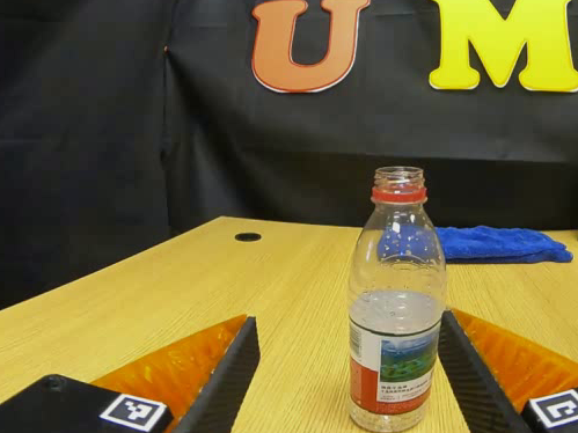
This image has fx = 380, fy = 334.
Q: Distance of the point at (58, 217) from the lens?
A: approx. 730 millimetres
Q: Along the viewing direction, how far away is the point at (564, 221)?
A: approx. 630 millimetres
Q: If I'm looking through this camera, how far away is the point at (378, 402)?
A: approx. 204 millimetres
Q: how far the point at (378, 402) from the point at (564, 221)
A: approx. 687 millimetres
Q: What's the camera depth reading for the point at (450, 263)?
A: approx. 546 millimetres
